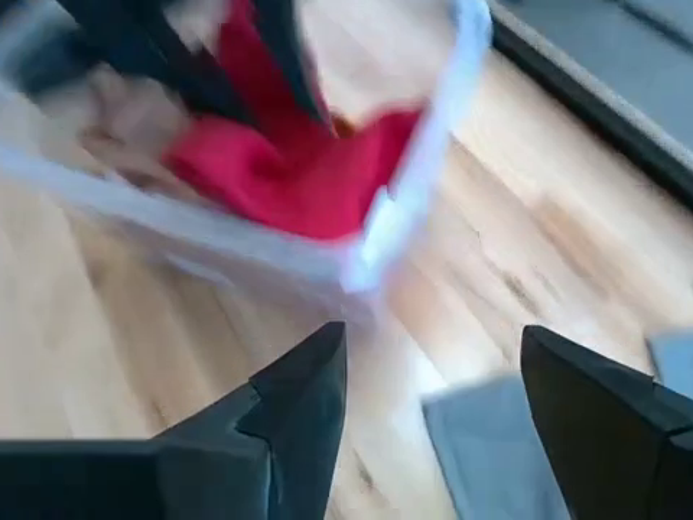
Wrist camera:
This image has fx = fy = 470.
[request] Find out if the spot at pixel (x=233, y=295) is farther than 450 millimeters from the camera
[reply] no
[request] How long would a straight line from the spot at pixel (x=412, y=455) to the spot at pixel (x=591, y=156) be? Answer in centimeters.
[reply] 27.8 centimeters
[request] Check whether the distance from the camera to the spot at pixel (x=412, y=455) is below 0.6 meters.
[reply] yes
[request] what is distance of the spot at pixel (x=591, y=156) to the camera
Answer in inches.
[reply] 14.6 inches
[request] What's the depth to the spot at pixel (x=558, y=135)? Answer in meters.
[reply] 0.387 meters
